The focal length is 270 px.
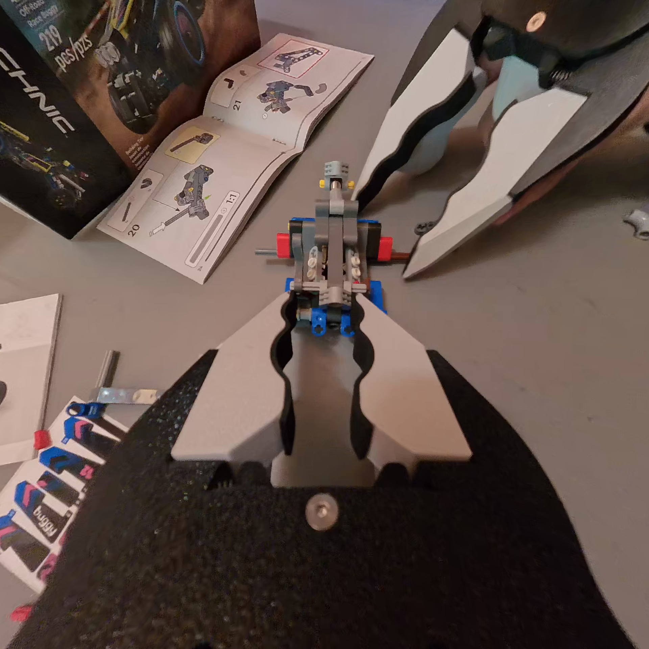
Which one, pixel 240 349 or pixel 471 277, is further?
pixel 471 277

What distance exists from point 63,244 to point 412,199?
10.32 inches

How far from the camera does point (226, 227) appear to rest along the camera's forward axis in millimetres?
193

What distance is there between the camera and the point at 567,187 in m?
0.194

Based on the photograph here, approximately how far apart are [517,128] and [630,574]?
207 millimetres

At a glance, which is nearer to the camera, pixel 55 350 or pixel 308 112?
pixel 55 350

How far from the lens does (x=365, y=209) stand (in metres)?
0.199

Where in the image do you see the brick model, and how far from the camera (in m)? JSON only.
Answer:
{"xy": [333, 253], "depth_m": 0.147}

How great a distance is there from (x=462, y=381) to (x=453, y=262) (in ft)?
0.399

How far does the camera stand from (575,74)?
0.110 meters

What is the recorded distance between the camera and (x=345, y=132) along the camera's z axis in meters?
0.226

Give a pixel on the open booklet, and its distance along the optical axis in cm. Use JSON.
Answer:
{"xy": [224, 147], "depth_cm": 21.5}

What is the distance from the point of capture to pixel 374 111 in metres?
0.233

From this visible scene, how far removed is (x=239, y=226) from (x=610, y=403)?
0.809ft

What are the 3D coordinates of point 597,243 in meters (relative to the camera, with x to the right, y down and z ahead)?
(0.179, -0.053, 0.178)

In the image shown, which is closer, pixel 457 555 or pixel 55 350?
pixel 457 555

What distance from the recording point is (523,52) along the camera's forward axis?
0.128m

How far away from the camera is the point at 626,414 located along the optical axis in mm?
144

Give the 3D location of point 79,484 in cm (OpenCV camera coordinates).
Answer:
(-13.3, 8.7, 14.8)
